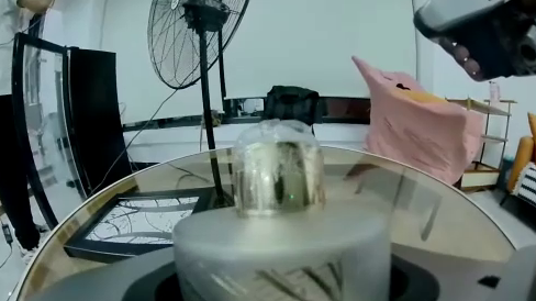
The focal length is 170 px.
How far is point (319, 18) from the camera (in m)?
1.10
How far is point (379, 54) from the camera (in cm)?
116.6
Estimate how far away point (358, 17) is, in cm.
107.2
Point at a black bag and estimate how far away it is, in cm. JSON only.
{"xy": [285, 102], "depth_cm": 115.1}
